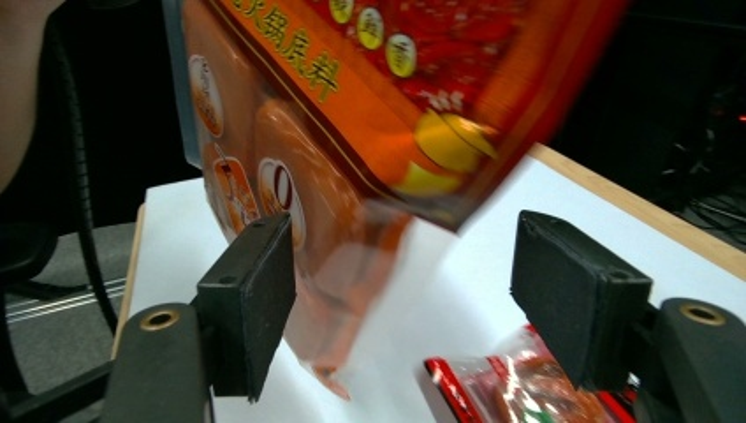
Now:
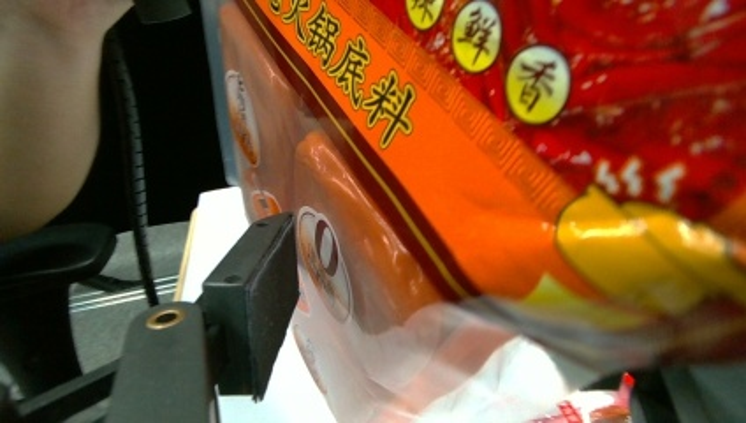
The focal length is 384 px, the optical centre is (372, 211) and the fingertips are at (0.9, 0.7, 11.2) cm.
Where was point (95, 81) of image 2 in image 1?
[37, 63]
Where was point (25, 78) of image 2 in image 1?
out of view
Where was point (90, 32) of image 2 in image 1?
[36, 15]
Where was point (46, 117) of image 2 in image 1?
out of view
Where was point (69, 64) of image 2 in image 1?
[14, 45]
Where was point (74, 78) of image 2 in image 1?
[18, 59]
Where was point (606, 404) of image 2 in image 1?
[527, 357]
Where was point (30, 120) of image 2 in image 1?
out of view
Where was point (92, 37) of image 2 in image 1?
[37, 20]
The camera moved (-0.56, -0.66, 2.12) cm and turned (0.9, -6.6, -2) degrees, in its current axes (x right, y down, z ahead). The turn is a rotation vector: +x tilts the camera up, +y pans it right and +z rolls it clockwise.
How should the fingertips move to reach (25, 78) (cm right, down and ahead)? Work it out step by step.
In image 1: out of view, so can't triangulate
Estimated depth: about 21.3 cm
Right of the camera: about -19.4 cm
Down from the camera: about -7.4 cm
From the fingertips = (right, down, depth) - fingertips = (-19.4, -7.4, 21.3) - (0.9, 0.7, 11.2) = (-20.3, -8.1, 10.1) cm
Would closing now pinch that exact spot? no
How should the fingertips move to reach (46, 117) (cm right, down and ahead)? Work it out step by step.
In image 1: out of view, so can't triangulate
Estimated depth: about 23.6 cm
Right of the camera: about -20.3 cm
Down from the camera: about -5.9 cm
From the fingertips = (right, down, depth) - fingertips = (-20.3, -5.9, 23.6) - (0.9, 0.7, 11.2) = (-21.2, -6.6, 12.4) cm
Would closing now pinch that exact spot? no
